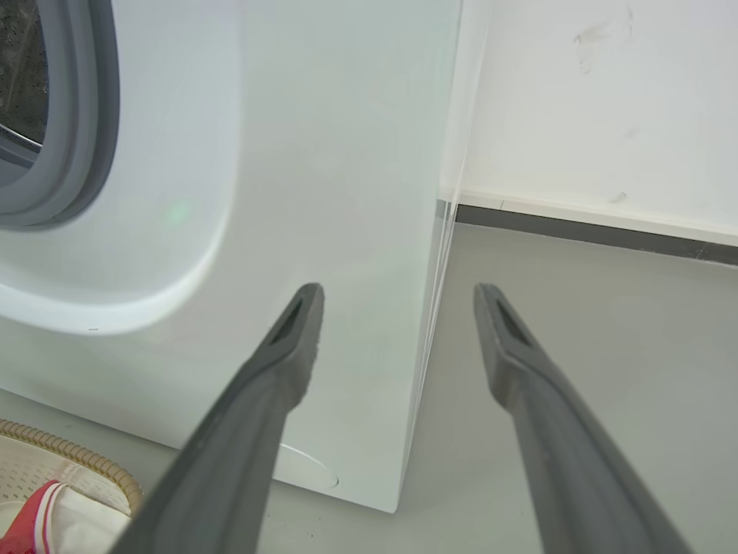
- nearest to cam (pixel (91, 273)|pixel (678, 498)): pixel (91, 273)
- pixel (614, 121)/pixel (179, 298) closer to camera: pixel (179, 298)
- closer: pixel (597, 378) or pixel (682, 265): pixel (597, 378)
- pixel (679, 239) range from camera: 27.0in
